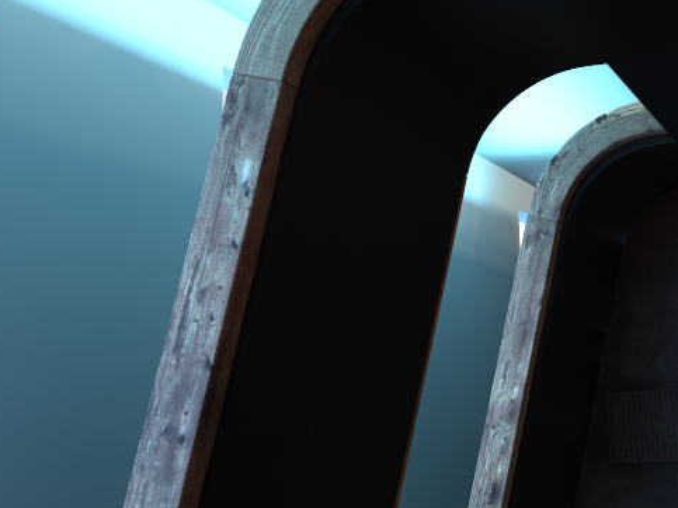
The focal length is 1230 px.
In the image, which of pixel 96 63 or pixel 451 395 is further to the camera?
pixel 451 395

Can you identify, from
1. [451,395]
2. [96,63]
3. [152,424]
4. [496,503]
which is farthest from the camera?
[451,395]

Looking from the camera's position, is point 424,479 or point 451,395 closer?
point 424,479

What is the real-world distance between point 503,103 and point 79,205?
1.74m

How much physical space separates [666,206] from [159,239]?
4.06 meters

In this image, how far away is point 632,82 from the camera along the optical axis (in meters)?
5.28

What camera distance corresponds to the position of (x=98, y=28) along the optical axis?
16.2ft

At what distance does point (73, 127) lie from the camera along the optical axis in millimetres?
4770

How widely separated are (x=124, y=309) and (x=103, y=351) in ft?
0.68

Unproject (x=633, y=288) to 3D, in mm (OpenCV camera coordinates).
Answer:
(1951, 235, 8133)

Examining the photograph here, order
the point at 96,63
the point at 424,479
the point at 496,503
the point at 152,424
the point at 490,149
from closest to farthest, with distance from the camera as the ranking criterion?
the point at 152,424 < the point at 96,63 < the point at 496,503 < the point at 424,479 < the point at 490,149

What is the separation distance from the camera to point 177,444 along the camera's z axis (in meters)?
3.72

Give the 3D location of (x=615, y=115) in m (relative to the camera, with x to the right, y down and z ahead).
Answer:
(1.51, -0.75, 6.62)

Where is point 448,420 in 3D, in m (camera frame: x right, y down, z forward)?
(0.73, 1.09, 8.36)

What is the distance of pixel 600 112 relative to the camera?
811 cm

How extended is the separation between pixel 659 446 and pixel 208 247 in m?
5.01

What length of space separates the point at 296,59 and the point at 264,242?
56cm

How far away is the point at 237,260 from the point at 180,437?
20.6 inches

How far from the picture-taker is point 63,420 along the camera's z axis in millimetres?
4655

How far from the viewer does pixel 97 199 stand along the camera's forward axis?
192 inches

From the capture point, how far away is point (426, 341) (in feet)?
16.9

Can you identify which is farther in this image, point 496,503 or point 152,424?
point 496,503

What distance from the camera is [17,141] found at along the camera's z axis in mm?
4472
